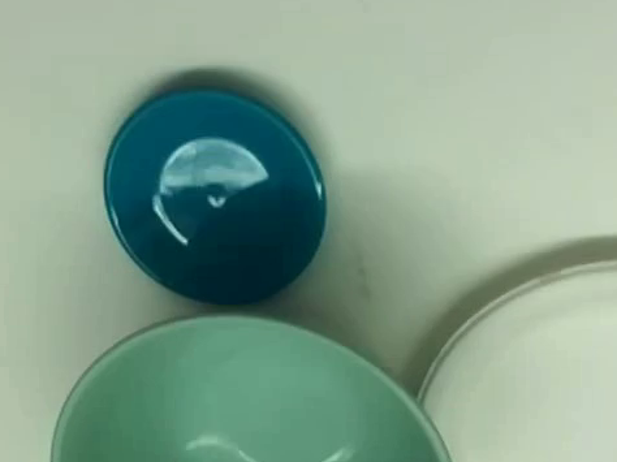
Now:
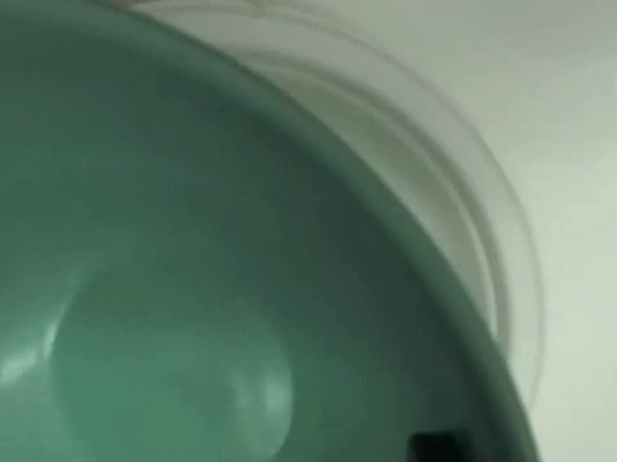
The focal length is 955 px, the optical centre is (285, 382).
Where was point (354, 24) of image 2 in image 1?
out of view
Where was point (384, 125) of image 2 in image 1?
out of view
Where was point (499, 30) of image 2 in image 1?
out of view
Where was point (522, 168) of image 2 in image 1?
out of view
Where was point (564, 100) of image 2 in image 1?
out of view
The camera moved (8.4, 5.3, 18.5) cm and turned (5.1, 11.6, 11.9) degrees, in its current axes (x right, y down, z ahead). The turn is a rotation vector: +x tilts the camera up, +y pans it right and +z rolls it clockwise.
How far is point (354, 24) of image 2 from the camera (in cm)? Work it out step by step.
Same point in image 1: out of view, so can't triangulate
Depth by eye ≈ 24.1 cm
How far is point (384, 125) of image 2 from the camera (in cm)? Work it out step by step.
Same point in image 1: out of view, so can't triangulate
Depth by eye ≈ 24.0 cm
